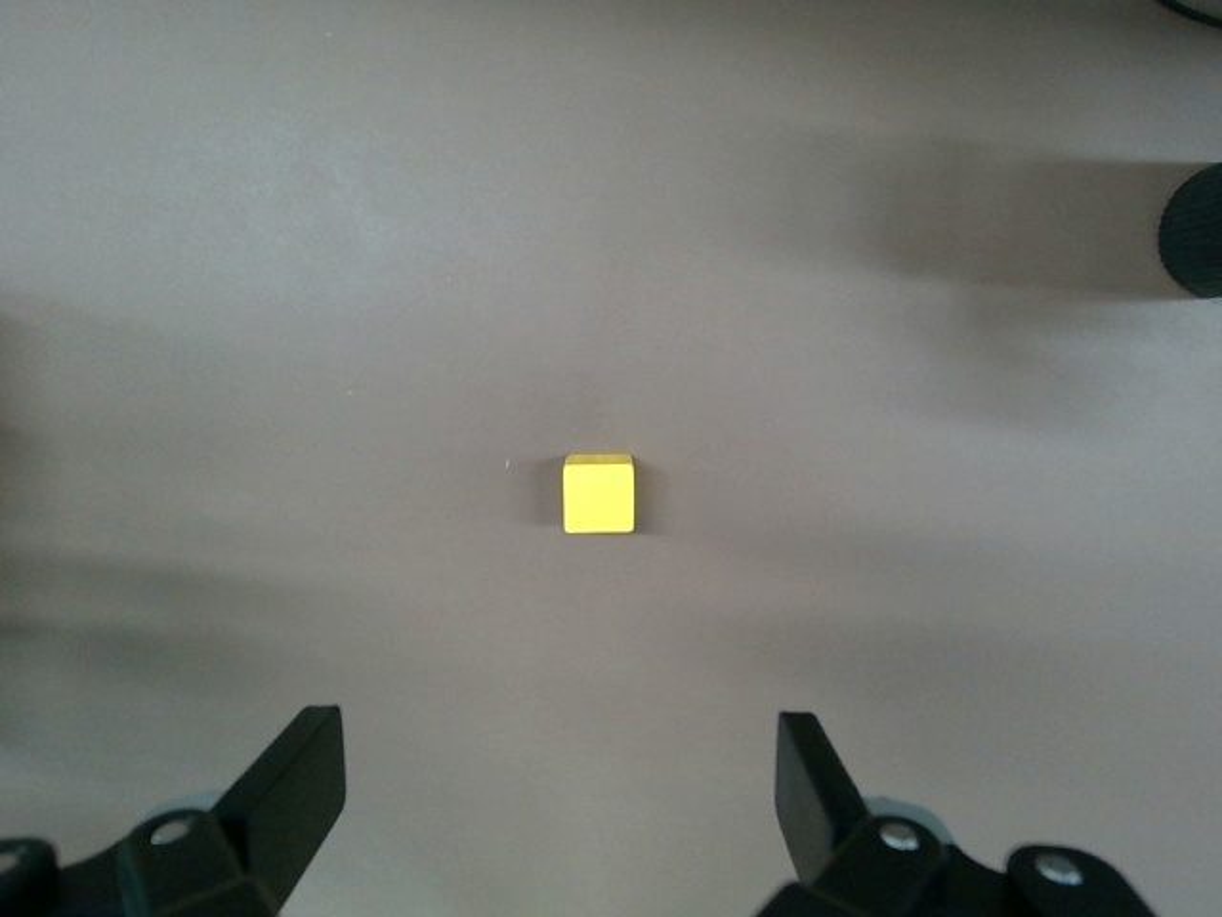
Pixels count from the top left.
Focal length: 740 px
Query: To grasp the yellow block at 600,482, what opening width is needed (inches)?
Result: 1.9 inches
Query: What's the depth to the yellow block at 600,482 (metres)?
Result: 0.521 metres
